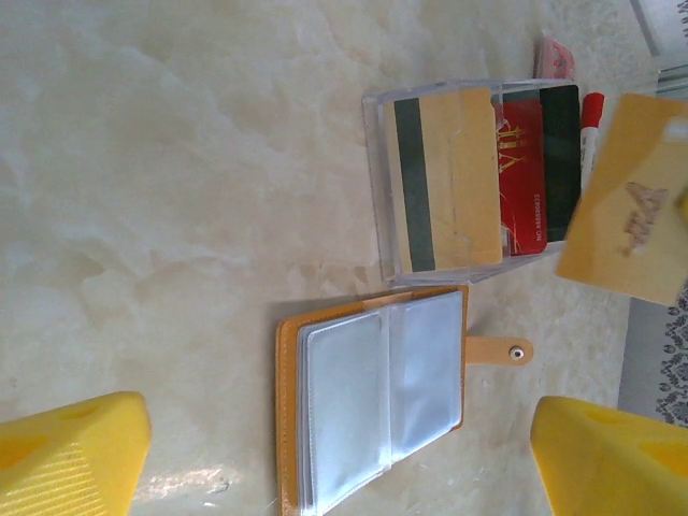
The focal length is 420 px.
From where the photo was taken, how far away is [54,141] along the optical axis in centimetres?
13.1

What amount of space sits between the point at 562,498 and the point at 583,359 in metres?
0.498

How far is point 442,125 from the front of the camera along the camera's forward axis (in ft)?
0.716

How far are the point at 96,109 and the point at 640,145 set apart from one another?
0.710 ft

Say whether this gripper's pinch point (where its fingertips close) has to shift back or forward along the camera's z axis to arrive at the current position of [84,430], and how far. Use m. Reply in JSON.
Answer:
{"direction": "back", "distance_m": 0.021}

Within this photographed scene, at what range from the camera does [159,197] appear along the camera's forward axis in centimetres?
15.5

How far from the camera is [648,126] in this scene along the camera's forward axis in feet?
0.592

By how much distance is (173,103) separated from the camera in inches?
6.14

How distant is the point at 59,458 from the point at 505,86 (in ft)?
0.794

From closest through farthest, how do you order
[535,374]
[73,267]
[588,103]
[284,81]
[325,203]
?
[73,267]
[284,81]
[325,203]
[535,374]
[588,103]

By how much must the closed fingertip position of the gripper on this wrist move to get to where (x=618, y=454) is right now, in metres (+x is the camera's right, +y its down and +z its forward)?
(0.044, -0.004, -0.027)

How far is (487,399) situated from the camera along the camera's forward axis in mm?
342

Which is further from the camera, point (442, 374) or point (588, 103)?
point (588, 103)

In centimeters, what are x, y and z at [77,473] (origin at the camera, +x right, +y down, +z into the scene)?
(-4.4, 3.6, 7.0)

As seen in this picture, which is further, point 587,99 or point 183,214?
point 587,99

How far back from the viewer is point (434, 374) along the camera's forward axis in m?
0.268

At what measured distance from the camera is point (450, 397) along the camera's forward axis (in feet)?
0.932

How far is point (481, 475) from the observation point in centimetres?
34.3

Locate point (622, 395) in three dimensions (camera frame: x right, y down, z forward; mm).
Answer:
(443, 207, 648)

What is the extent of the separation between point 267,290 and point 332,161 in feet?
0.238

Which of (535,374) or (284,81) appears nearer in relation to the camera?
(284,81)

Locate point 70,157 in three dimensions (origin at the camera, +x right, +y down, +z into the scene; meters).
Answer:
(-0.086, -0.033, 0.135)

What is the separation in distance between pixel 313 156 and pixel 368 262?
2.60 inches

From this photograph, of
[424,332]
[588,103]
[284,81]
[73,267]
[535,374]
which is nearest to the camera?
[73,267]

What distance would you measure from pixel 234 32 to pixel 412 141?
101 mm

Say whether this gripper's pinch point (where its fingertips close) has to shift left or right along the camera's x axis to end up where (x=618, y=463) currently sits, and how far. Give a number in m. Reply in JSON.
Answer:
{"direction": "right", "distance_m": 0.044}

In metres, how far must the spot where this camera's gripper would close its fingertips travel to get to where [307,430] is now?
0.117
